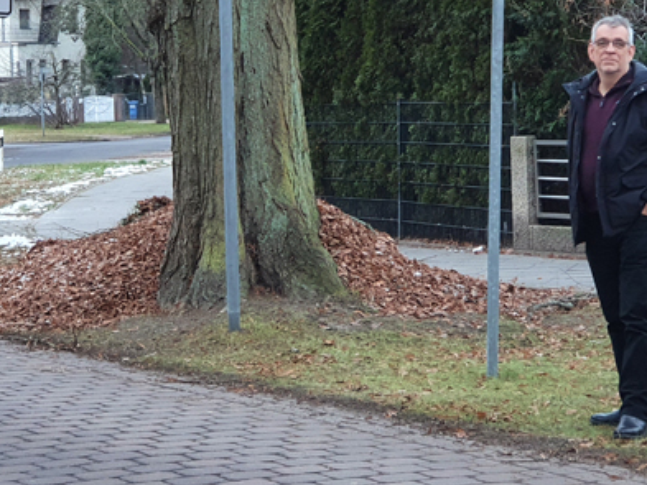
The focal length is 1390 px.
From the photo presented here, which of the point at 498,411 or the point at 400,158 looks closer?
the point at 498,411

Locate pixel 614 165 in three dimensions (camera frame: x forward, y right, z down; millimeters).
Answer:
(6546, 1372, -364)

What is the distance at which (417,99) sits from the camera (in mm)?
18189

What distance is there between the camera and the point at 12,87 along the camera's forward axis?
71511 millimetres

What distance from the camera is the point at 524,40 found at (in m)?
16.0

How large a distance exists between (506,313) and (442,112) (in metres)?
7.03

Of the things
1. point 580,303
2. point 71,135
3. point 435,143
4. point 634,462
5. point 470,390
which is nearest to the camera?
point 634,462

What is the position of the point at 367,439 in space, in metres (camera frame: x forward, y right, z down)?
(6.87, 0.22, 0.96)

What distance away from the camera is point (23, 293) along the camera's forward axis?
1192 cm

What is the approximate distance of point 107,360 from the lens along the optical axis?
31.1ft

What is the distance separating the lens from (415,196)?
59.9 ft

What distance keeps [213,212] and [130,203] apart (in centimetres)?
1524

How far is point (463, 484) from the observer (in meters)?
5.95

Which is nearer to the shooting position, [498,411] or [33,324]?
[498,411]

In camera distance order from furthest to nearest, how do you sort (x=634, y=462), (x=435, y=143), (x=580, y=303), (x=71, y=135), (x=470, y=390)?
1. (x=71, y=135)
2. (x=435, y=143)
3. (x=580, y=303)
4. (x=470, y=390)
5. (x=634, y=462)

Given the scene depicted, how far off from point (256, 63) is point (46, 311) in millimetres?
2753

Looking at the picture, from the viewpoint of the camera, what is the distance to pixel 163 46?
10848mm

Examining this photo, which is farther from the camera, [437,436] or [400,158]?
[400,158]

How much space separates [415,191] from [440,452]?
1178 cm

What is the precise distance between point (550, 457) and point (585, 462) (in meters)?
0.17

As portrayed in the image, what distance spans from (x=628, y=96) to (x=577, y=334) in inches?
144

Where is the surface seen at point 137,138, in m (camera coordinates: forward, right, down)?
(60.65, -8.10, -4.52)

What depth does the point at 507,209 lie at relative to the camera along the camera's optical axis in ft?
54.8
